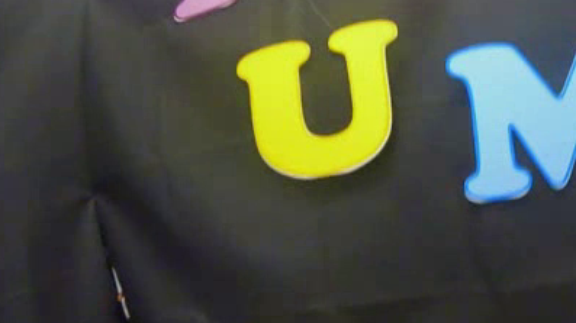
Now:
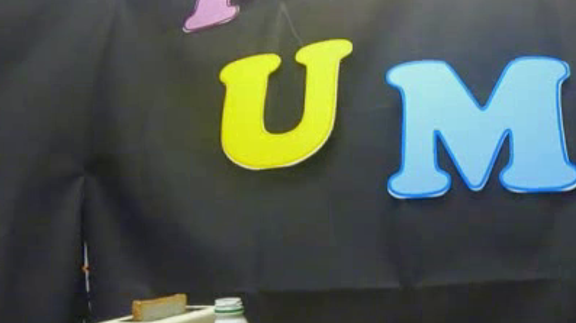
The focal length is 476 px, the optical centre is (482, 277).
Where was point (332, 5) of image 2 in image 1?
out of view
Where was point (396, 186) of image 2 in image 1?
[474, 189]
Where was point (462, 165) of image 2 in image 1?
[542, 162]
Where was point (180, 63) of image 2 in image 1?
[181, 58]
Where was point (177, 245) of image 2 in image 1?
[227, 266]
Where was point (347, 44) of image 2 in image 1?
[390, 26]
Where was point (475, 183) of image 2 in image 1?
[557, 180]
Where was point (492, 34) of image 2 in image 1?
[557, 9]
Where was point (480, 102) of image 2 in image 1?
[556, 90]
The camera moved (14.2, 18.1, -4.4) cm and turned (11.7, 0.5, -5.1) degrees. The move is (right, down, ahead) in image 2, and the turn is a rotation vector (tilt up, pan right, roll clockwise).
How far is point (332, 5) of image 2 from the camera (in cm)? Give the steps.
Same point in image 1: out of view, so can't triangulate
Depth by eye ≈ 83.2 cm
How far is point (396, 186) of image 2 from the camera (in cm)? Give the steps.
Same point in image 1: (474, 189)
Lens distortion: too large to triangulate
Depth by eye ≈ 84.5 cm
